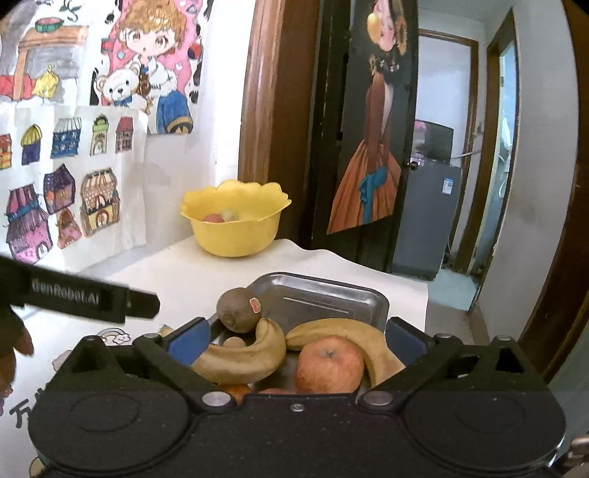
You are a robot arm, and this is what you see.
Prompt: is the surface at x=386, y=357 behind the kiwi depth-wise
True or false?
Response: False.

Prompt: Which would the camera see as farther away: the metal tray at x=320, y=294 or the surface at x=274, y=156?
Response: The surface at x=274, y=156.

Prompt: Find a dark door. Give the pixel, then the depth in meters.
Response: x=368, y=129, 0.913 m

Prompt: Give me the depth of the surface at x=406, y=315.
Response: Approx. 0.383 m.

